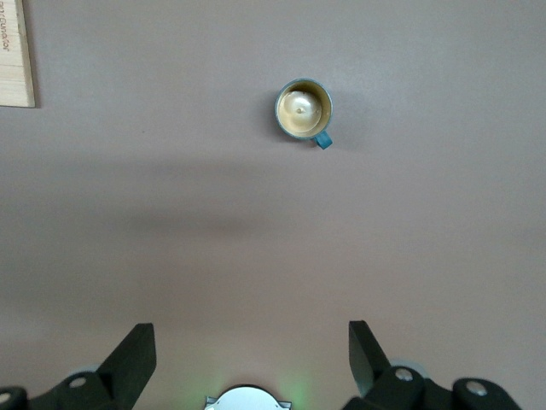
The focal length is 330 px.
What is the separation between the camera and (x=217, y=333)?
0.668 metres

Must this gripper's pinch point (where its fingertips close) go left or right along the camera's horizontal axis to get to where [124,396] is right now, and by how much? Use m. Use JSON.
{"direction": "left", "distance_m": 0.044}

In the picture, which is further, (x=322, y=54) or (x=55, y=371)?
(x=55, y=371)

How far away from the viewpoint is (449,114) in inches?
21.61

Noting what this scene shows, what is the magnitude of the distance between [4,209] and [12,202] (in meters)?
0.023

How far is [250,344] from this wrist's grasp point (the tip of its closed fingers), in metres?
0.556

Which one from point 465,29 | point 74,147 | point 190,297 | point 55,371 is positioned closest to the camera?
point 465,29

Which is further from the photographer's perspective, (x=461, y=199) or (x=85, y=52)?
(x=461, y=199)

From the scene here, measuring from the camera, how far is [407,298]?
0.637 meters

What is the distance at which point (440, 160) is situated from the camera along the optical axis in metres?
0.569

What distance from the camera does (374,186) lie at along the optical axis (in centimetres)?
58.4

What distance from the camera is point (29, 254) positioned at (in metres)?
0.634

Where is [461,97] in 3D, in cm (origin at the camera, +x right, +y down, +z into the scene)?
(30.8, -18.0, 54.2)

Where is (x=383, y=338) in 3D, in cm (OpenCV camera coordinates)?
(21.8, 26.6, 66.1)

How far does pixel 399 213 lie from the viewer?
0.595 m

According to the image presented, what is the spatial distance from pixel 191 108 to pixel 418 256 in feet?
1.600

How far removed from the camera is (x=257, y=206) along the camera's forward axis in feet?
1.962

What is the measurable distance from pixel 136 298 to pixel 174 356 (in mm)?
149

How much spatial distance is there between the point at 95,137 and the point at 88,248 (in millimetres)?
211

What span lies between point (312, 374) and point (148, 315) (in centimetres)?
36.0

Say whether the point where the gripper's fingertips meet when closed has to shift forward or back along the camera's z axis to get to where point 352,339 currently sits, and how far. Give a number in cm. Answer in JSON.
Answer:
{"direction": "back", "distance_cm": 2.1}

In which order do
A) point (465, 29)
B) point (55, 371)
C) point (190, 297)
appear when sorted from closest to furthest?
point (465, 29) → point (190, 297) → point (55, 371)

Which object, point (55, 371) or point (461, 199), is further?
point (55, 371)

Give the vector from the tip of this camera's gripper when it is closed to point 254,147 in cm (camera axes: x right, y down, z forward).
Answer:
(-2.5, -16.2, 40.8)

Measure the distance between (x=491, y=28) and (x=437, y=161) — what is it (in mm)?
217

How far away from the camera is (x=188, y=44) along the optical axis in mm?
533

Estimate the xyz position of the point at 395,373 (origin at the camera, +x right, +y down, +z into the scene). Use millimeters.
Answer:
(39, 54, 106)
